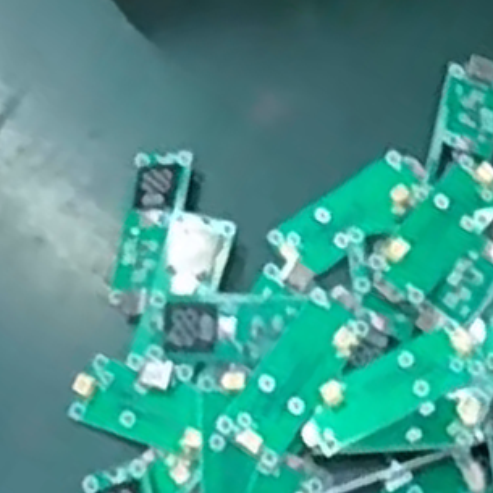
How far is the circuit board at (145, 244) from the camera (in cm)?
34.9
